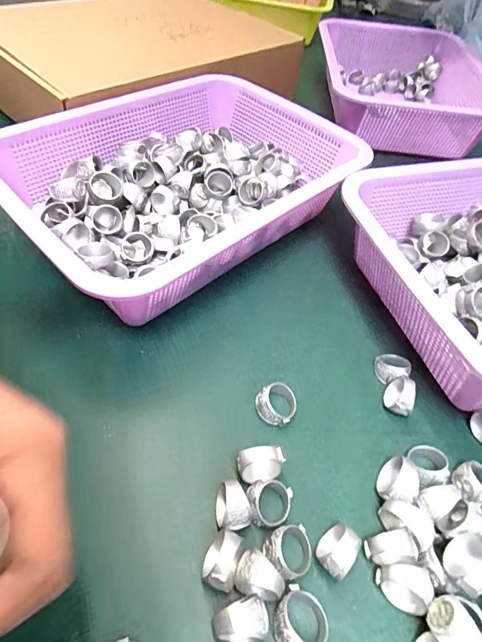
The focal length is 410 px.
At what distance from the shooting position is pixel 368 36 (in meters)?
0.631

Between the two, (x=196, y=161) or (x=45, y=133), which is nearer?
(x=45, y=133)

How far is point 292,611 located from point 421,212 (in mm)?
332

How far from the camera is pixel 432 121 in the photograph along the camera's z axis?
483 millimetres

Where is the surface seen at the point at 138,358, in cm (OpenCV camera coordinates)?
(-7.8, 2.8, 31.0)

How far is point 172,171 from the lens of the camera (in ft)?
1.211

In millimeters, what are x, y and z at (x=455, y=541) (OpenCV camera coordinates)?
(116, 119, 238)

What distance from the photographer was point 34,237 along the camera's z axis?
25.8 centimetres

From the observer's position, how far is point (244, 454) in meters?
0.251

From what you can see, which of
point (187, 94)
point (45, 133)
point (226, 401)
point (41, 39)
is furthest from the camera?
point (41, 39)

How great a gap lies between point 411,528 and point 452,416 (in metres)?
0.100

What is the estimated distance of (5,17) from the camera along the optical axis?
512 mm

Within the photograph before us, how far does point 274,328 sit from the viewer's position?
1.109 feet

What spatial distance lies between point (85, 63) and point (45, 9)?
145mm

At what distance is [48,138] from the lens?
347 mm

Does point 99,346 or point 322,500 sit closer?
point 322,500

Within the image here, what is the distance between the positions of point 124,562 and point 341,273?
0.286 meters

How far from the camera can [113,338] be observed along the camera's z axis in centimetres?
31.5

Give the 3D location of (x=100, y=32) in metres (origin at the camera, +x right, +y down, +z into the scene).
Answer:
(-0.216, -0.446, 0.583)

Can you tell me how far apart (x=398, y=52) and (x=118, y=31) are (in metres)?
0.454

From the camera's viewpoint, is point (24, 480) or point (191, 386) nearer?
point (24, 480)

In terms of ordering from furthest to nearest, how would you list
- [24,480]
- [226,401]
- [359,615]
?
[226,401]
[359,615]
[24,480]

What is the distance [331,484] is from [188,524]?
0.091 m
